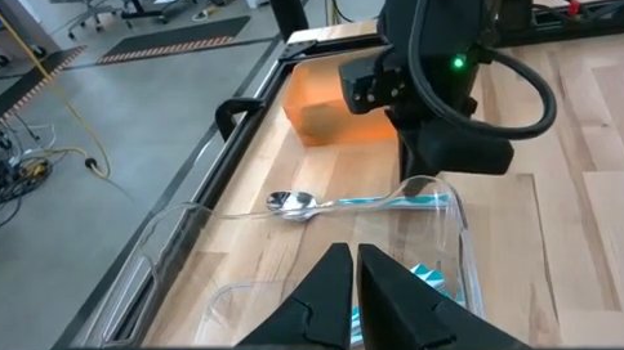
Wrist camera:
Determine whether the spot at column 222, row 44 or the spot at column 159, row 305 is closer to the camera. Reply in plain English. Weighing the spot at column 222, row 44 against the spot at column 159, row 305 for camera distance, the nearer is the spot at column 159, row 305.
For the silver spoon at pixel column 293, row 202 and the spot at column 250, row 62, whose distance to the camera is larger? Reply in plain English. Of the silver spoon at pixel column 293, row 202 and the spot at column 250, row 62, the one sitting further away is the spot at column 250, row 62.
How long would a straight line from the spot at column 454, row 175 to the silver spoon at pixel column 293, row 202 be? Reply in plain English. The distance of the spot at column 454, row 175 from the silver spoon at pixel column 293, row 202 is about 18.3 cm.
Which is farther out, the spot at column 454, row 175 or the spot at column 562, row 54? Reply in plain English. Depth comparison of the spot at column 454, row 175 and the spot at column 562, row 54: the farther is the spot at column 562, row 54.
Find the depth of the spot at column 26, row 18. Reply in plain English. The picture puts the spot at column 26, row 18 at a depth of 407.0 cm.
The spot at column 584, row 269 — depth? Reply in plain English. The z-distance from the camera to the spot at column 584, row 269 is 33.4 cm.
Could you work out the distance between the spot at column 250, row 62 and the spot at column 562, row 54? Reply in plain English. The actual distance between the spot at column 250, row 62 and the spot at column 562, row 54 is close to 266.5 cm.
